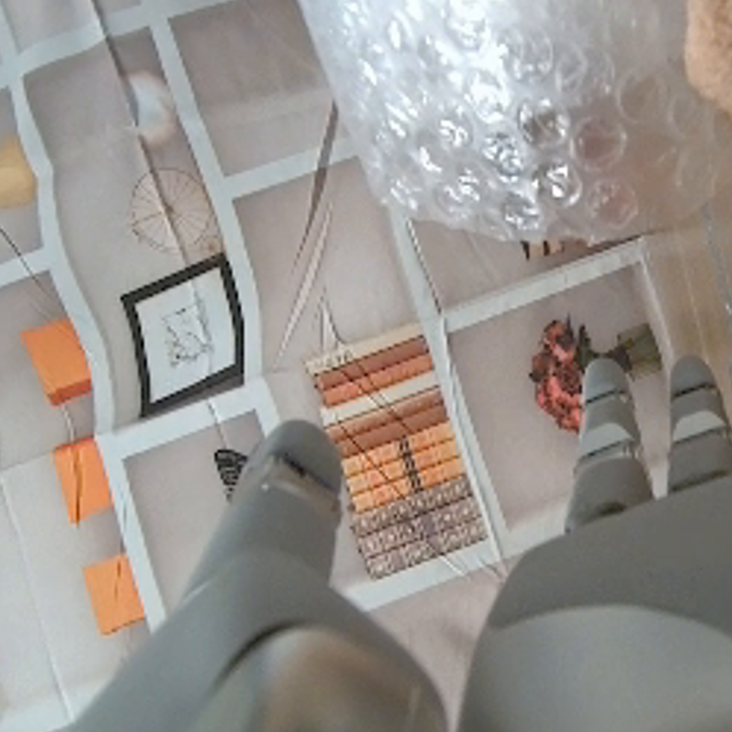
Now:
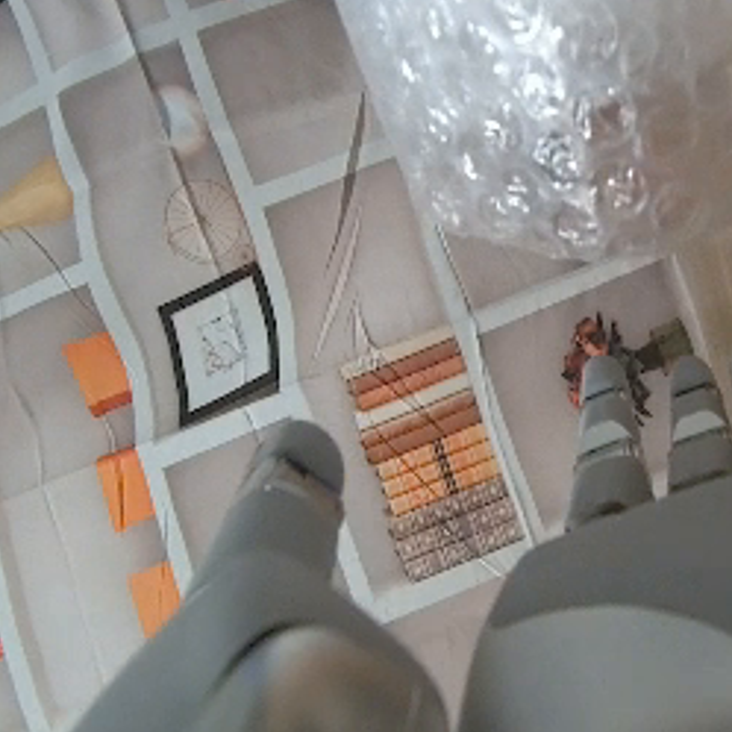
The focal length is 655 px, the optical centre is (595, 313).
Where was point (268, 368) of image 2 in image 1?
[234, 361]
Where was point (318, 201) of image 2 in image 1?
[288, 195]
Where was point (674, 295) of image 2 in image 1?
[643, 301]
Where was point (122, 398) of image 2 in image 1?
[82, 386]
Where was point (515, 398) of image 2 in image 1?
[483, 397]
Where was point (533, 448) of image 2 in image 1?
[498, 447]
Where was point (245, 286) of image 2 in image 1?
[211, 278]
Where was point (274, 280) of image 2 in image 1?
[242, 273]
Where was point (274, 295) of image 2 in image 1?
[242, 288]
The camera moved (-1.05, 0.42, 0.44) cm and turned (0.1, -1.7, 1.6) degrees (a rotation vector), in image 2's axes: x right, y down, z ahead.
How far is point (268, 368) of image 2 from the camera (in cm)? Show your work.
Same point in image 1: (234, 361)
Lens distortion: small
Corrected for the turn = (234, 361) rotated by (-0.1, 1.7, -1.6) degrees = (260, 371)
Disparity in x = 260 - 268 = -8 px, too small to triangulate
Depth ≈ 58.3 cm
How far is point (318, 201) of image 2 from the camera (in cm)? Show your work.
Same point in image 1: (288, 195)
Lens distortion: small, but non-square pixels can throw off triangulation
Depth ≈ 59.4 cm
